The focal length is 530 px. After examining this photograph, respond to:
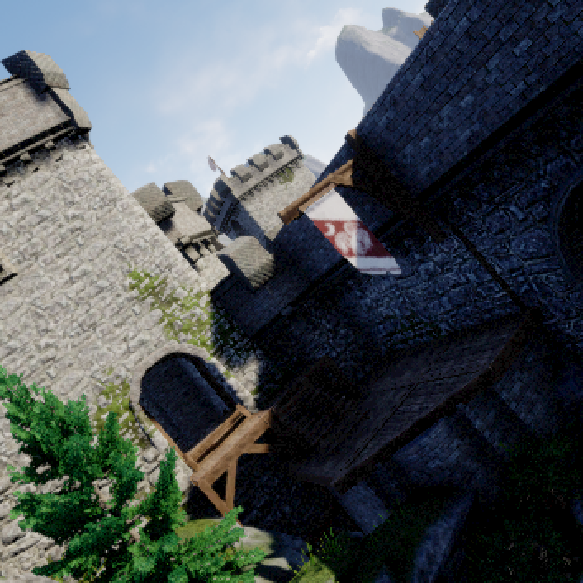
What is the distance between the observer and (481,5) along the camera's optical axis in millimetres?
9041

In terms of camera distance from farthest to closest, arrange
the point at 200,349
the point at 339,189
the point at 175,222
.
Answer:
1. the point at 175,222
2. the point at 200,349
3. the point at 339,189

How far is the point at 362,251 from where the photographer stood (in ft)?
43.3

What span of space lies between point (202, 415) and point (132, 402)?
8585 millimetres

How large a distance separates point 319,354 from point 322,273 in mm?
3692

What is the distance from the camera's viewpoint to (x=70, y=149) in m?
22.8

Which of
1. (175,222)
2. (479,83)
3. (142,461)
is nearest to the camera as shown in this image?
(479,83)

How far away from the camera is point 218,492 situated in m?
20.5

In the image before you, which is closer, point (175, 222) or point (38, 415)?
point (38, 415)

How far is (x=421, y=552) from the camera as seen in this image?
11982 millimetres

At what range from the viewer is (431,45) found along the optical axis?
10473 millimetres

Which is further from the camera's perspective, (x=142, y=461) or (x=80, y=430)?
(x=142, y=461)

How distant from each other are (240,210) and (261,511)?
4307 centimetres

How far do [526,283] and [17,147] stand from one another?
19.9m

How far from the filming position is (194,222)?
29385 millimetres

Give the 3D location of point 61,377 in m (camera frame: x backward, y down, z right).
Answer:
(-20.91, 2.87, -8.12)

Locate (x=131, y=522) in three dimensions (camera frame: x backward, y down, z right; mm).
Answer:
(-13543, 5109, -3530)

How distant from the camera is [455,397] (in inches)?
538

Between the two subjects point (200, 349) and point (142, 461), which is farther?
point (200, 349)

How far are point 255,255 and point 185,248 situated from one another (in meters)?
6.87

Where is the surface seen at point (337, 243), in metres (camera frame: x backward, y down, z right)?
(-13.08, -1.25, 1.19)

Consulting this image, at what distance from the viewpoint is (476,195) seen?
1306 cm

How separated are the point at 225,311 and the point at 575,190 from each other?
15627 millimetres
